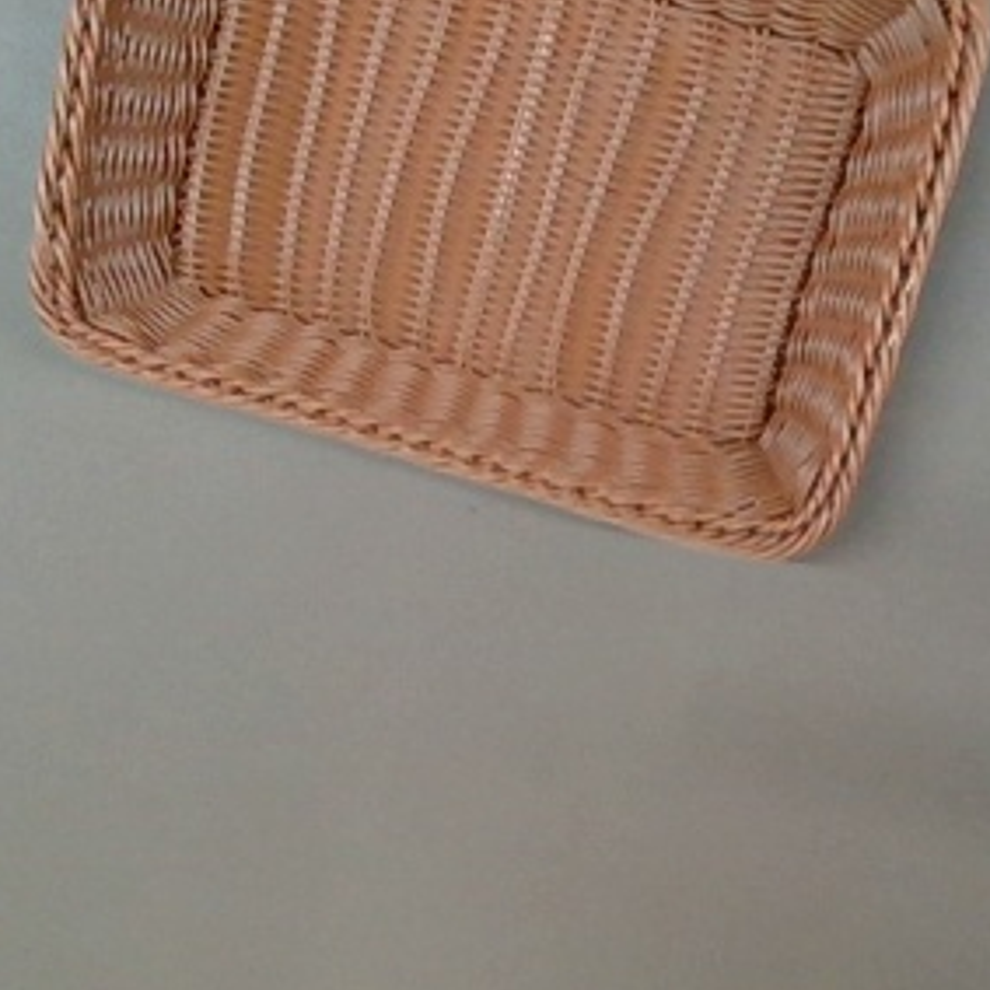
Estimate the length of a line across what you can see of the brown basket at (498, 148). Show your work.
True size ≈ 34.3 cm
Edge pixels: (75, 14), (921, 271)
Size in pixels = √((921 − 75)² + (271 − 14)²) = 884 px
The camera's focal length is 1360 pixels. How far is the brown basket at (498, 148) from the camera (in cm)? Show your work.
Distance = focal length × true size ÷ size in pixels = 1360 × 34.3 ÷ 884 = 52.8 cm
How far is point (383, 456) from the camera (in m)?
0.613
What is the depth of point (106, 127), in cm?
54.6
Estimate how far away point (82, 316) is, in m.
0.549
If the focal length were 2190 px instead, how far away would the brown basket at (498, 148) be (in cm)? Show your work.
Distance = focal length × true size ÷ size in pixels = 2190 × 34.3 ÷ 884 = 85.0 cm
